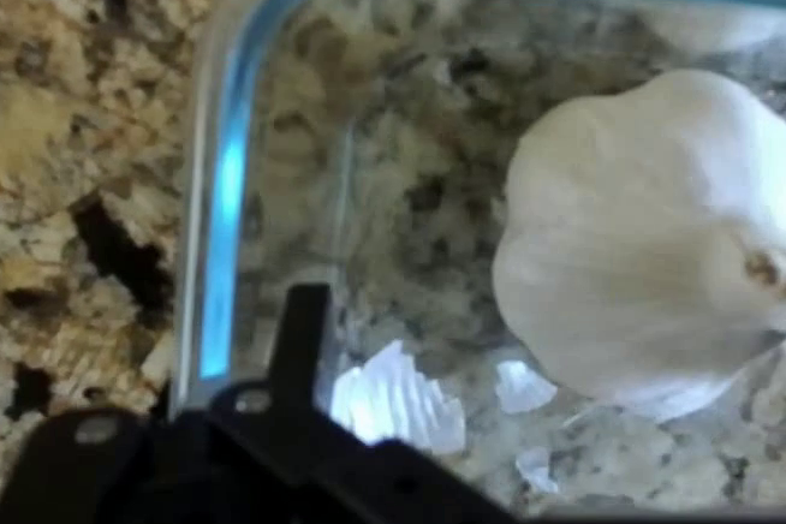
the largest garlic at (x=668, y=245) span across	6.2 centimeters
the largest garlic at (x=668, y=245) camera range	15.4 centimeters
